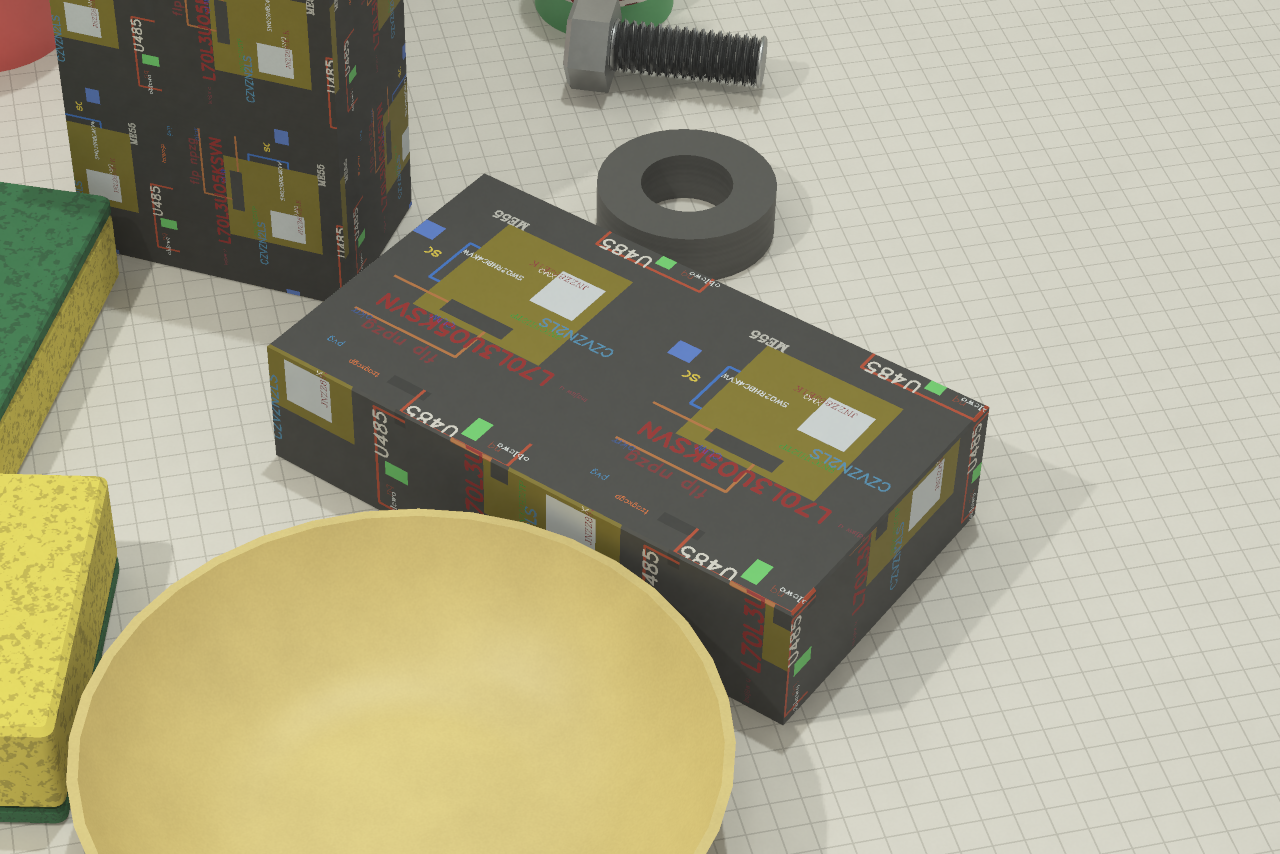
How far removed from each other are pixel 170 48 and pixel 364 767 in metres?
0.252

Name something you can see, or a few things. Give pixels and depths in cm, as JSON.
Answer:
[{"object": "bolt", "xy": [652, 50], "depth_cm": 105.9}]

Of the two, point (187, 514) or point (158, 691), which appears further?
point (187, 514)

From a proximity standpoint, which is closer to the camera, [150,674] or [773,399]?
[150,674]

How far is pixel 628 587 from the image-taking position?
832 millimetres

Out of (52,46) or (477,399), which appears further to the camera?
(52,46)

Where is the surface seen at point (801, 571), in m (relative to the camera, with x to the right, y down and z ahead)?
(0.046, 0.041, 0.823)

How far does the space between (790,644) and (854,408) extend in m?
0.090

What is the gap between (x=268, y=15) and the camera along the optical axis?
0.905m

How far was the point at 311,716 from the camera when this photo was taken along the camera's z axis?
83.6cm

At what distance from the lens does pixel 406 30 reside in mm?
1099

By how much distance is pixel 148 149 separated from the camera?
3.145ft

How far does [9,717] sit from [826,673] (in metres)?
0.236

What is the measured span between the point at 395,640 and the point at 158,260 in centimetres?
20.8

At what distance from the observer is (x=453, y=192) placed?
102.6 centimetres

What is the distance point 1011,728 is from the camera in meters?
0.844

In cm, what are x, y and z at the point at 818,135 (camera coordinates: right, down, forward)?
(6.5, -10.6, 105.5)

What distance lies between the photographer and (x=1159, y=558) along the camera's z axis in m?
0.897
